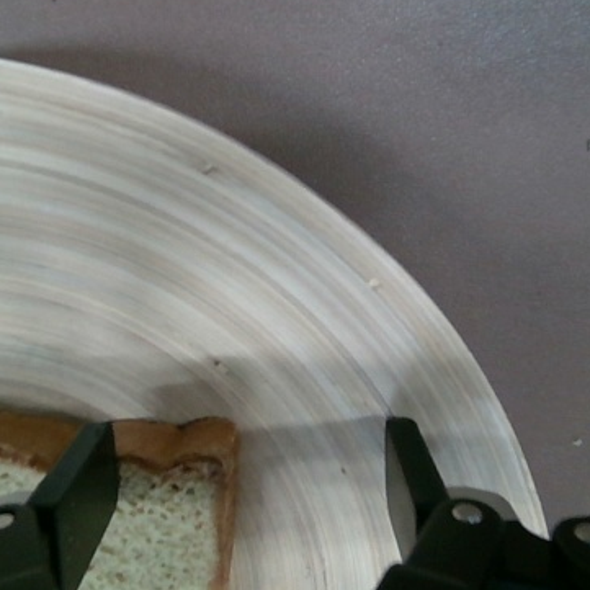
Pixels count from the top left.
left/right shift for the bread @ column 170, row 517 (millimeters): left: 20
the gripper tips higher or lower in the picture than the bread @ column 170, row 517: higher
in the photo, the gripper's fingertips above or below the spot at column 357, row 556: above
